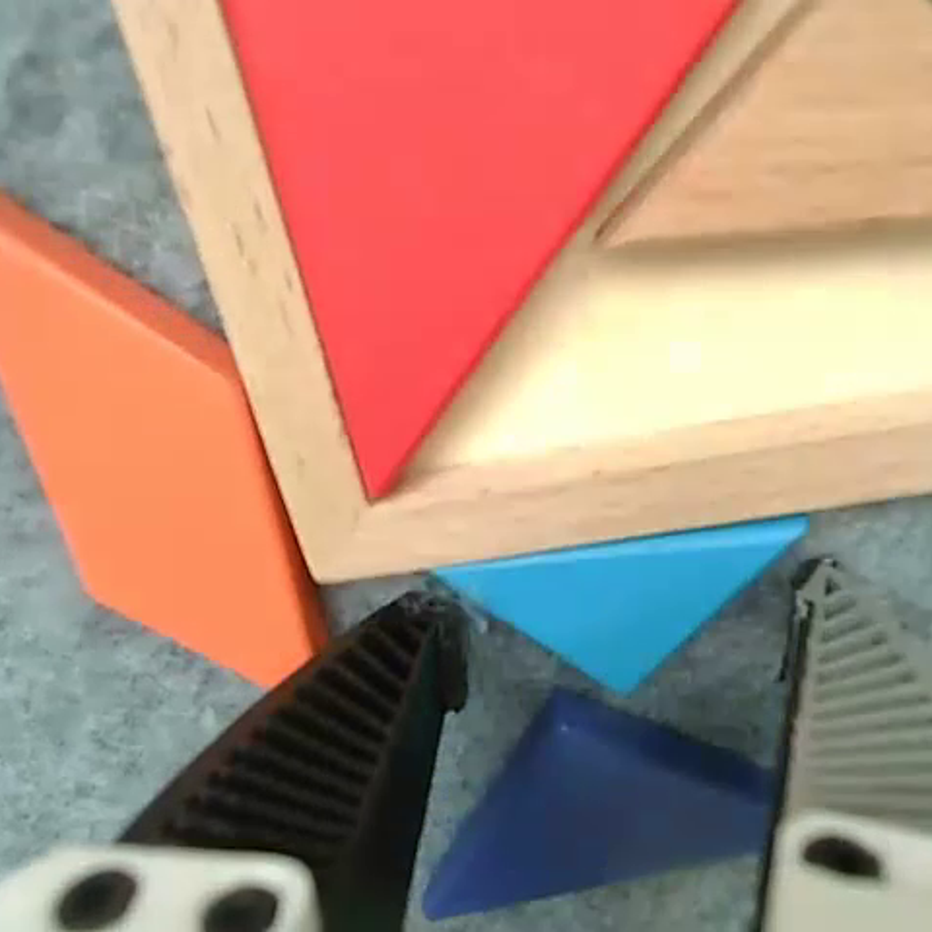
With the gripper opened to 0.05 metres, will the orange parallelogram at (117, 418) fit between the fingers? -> yes
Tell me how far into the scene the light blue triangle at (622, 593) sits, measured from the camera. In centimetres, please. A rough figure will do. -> 11 centimetres
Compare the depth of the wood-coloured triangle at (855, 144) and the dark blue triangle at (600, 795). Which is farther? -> the dark blue triangle
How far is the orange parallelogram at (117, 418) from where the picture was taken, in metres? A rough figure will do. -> 0.10 metres
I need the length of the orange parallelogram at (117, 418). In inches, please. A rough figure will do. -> 2 inches
